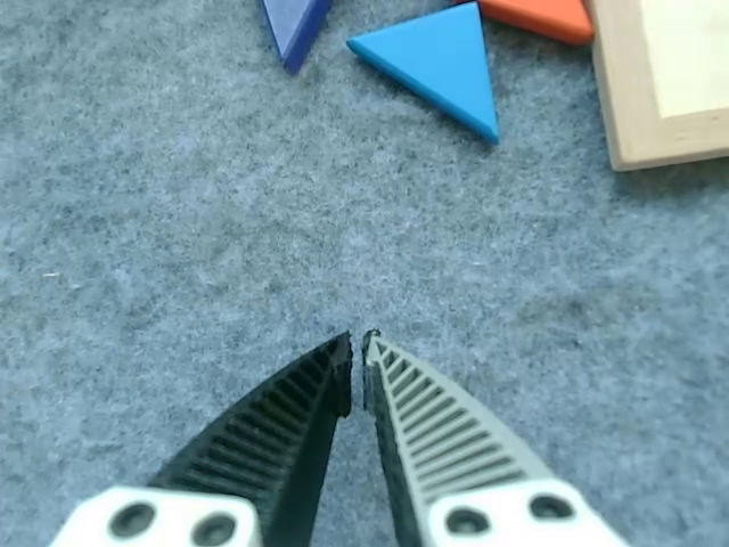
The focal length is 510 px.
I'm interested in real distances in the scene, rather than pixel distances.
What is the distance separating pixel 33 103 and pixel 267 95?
70mm

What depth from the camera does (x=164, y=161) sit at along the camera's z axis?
0.460 ft

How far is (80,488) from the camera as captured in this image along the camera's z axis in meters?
0.14

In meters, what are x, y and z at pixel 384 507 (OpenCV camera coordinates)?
(0.005, 0.058, 0.127)

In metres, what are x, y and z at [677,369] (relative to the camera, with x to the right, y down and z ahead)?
(0.071, 0.022, 0.118)

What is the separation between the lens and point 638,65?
12.0 centimetres

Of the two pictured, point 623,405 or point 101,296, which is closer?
point 623,405

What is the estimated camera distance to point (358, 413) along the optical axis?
13.7 cm

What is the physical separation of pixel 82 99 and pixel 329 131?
72 millimetres

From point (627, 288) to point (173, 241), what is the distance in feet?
0.38

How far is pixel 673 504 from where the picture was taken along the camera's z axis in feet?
0.38

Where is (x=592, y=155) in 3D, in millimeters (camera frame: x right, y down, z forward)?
(54, -28, 123)

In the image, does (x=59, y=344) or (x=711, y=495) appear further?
(x=59, y=344)

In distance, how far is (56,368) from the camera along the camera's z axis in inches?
5.57

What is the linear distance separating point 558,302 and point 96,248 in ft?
0.40

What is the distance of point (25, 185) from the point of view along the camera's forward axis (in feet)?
0.48

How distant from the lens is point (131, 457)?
0.449 ft

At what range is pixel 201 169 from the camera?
0.455ft

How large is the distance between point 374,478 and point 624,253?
8.2 cm

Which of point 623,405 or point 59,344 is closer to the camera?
point 623,405

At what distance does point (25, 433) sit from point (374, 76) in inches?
5.31
